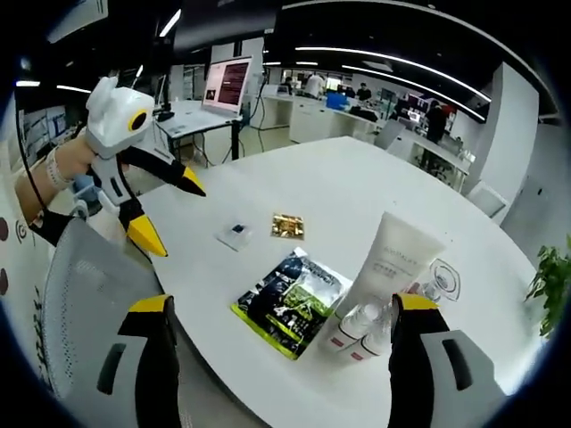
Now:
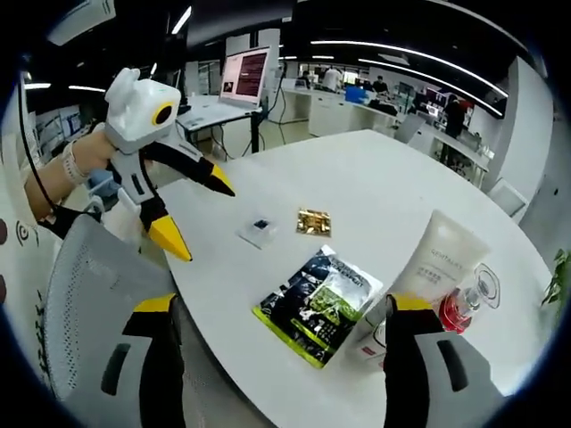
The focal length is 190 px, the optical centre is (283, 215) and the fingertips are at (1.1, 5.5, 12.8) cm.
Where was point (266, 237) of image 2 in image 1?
[242, 240]
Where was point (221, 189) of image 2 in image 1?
[193, 190]
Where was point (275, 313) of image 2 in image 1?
[251, 309]
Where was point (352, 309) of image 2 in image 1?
[324, 306]
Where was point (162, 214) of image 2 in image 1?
[139, 214]
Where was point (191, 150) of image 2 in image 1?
[164, 153]
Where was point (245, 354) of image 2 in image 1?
[225, 347]
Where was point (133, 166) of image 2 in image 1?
[111, 170]
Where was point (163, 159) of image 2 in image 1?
[139, 163]
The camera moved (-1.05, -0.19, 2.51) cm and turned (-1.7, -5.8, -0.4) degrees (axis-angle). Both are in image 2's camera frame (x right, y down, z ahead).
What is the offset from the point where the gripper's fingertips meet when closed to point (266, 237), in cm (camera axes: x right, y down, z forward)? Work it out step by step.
Match in image 1: (242, 240)
Lens distortion: small
Corrected for the turn = (242, 240) rotated by (1.7, 5.8, 0.4) degrees = (262, 234)
Disparity in x = 262 - 266 = -4 px, too small to triangulate
Depth ~ 32.4 cm
Right of the camera = (x - centre x) * depth / focal length = (266 - 283) * 32.4 / 190 = -2.9 cm
Down from the camera = (y - centre y) * depth / focal length = (237 - 215) * 32.4 / 190 = 3.8 cm
Offset = (right, down, depth) - fingertips = (-2.9, 3.8, 32.4) - (1.1, 5.5, 12.8) = (-4.0, -1.7, 19.6) cm
Between the fingers? no
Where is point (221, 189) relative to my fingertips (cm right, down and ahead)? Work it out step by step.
Match in image 1: (193, 190)
Lens distortion: small
Corrected for the turn = (193, 190) rotated by (1.7, 5.8, 0.4) degrees = (215, 185)
Disparity in x = 215 - 221 = -6 px, too small to triangulate
Depth ~ 24.7 cm
Right of the camera ~ -8.3 cm
Down from the camera ~ -3.5 cm
Offset = (right, down, depth) - fingertips = (-8.3, -3.5, 24.7) - (1.1, 5.5, 12.8) = (-9.4, -9.0, 11.9) cm
Between the fingers? no
